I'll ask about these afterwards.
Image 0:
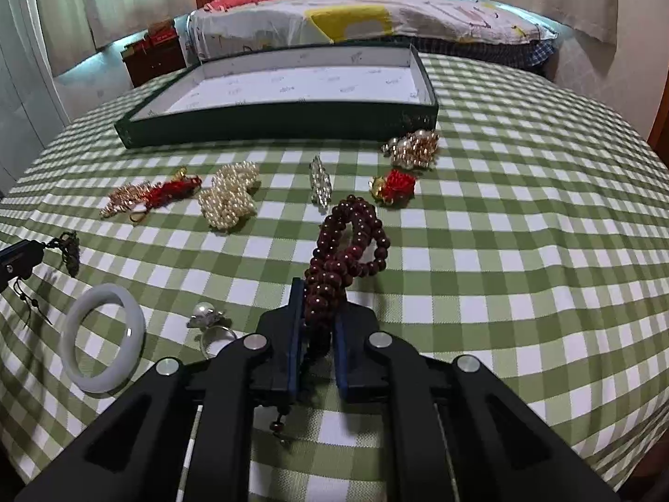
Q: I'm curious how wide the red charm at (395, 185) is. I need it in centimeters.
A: 2.8 cm
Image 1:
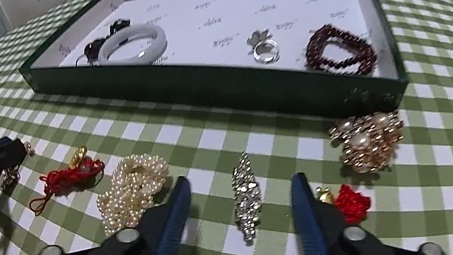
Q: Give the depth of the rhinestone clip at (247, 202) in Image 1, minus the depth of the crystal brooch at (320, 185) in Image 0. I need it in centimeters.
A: -5.5 cm
